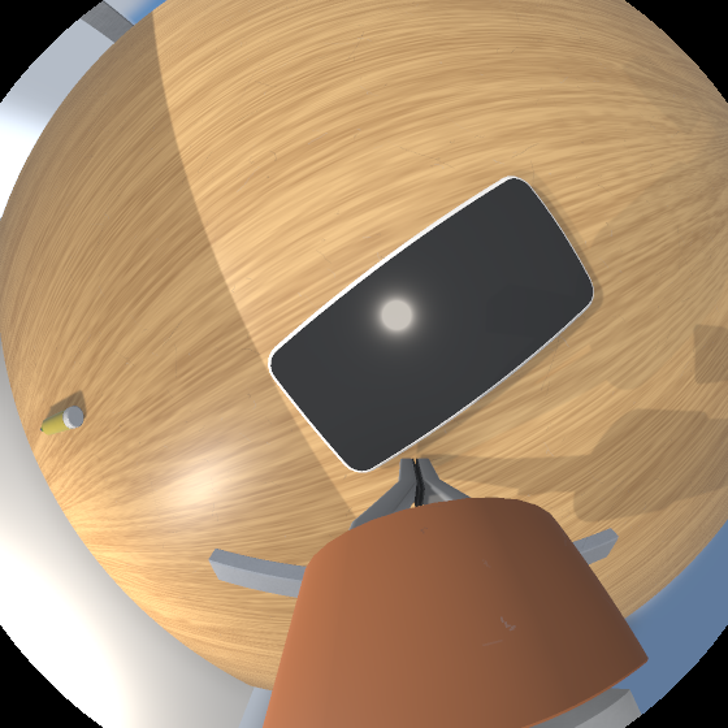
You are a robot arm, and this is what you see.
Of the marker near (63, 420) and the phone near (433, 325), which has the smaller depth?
the phone
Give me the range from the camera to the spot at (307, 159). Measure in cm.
10.4 cm
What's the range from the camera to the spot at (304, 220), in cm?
11.0 cm
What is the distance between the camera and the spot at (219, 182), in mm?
109 mm
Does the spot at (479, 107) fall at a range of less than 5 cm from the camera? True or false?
false
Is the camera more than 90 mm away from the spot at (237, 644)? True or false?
true
